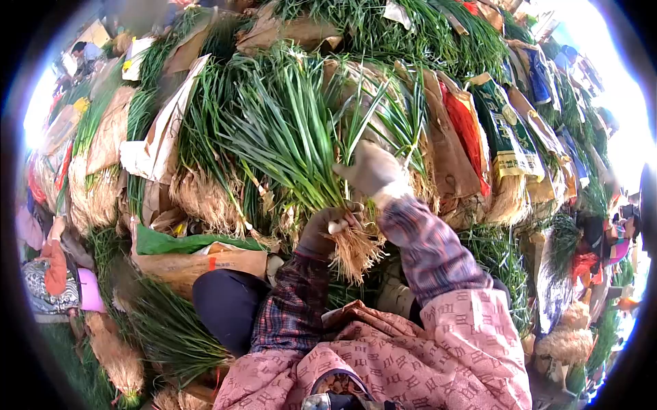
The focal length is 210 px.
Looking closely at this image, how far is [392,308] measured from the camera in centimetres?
59.8

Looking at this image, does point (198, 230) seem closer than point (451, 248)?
No

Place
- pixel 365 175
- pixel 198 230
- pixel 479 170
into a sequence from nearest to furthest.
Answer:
pixel 365 175 → pixel 479 170 → pixel 198 230

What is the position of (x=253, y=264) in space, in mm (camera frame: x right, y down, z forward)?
(-274, 194, 640)

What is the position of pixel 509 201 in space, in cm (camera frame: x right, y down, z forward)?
(58.7, -1.5, 53.5)

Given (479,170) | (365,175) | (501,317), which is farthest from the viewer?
(479,170)

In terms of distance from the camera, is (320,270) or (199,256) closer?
(320,270)

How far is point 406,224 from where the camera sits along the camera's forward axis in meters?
0.320

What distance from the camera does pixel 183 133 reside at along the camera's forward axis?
0.534m

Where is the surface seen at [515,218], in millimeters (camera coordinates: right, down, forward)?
(644, 46, 547)

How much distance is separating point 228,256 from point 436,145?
2.394 feet

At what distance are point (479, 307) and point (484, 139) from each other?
1.620 ft

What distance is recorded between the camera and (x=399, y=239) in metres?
0.331

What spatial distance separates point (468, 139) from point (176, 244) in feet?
3.034

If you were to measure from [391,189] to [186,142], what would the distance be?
63.8cm

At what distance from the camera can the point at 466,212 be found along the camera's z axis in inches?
23.15

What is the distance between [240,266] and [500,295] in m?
0.695

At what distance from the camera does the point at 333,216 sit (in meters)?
0.368

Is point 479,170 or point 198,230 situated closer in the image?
point 479,170

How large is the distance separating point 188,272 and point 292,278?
45.2 cm

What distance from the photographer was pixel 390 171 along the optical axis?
0.356m

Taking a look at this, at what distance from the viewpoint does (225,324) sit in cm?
31.3

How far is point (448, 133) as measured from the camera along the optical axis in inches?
22.43
